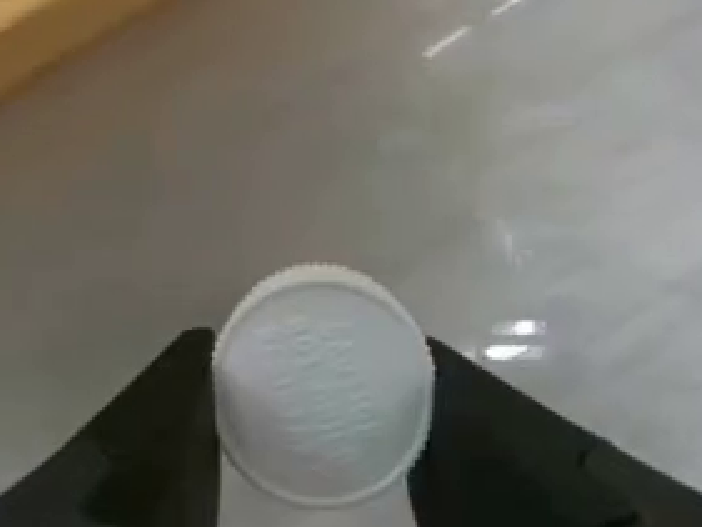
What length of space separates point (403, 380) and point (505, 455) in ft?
0.06

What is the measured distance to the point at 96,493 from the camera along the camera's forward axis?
0.206 feet

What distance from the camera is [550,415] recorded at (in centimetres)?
8.4

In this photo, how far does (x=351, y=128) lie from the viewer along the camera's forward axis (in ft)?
0.52

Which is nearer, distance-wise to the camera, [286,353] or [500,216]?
[286,353]

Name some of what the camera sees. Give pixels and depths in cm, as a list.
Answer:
- small medicine bottle [323, 385]: 9.1 cm

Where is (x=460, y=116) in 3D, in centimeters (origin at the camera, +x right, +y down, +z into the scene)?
(2.1, -2.9, 15.9)

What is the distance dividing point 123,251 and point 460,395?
8.9 cm

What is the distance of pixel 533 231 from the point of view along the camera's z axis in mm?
161

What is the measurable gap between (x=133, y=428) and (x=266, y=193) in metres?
0.09

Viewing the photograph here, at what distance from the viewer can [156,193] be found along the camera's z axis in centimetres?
15.5

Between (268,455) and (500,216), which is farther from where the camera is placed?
(500,216)

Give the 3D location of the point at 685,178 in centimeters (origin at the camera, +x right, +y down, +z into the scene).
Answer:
(6.3, -1.6, 16.3)

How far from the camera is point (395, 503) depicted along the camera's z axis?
16.1 centimetres

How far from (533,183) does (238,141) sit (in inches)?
2.25

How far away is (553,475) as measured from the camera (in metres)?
0.07

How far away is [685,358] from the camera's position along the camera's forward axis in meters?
0.16
